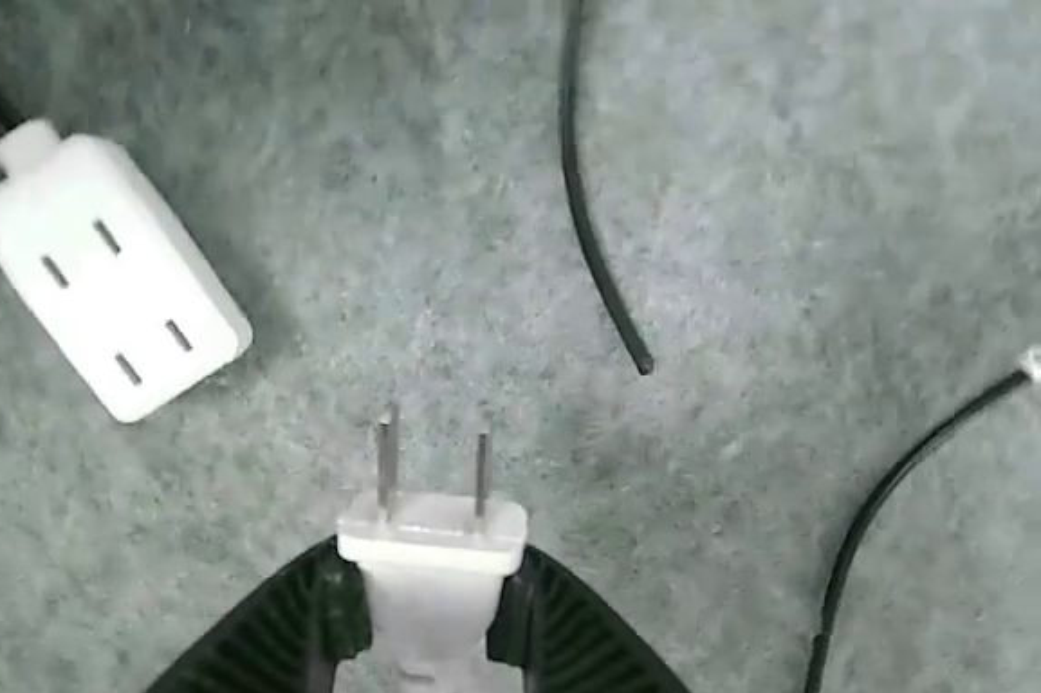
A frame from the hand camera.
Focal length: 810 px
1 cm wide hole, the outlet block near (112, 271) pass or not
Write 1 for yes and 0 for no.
0
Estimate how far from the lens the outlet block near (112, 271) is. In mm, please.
~158 mm.
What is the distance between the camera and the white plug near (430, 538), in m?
~0.122 m.
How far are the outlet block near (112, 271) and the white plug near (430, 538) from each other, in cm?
~8.7 cm.
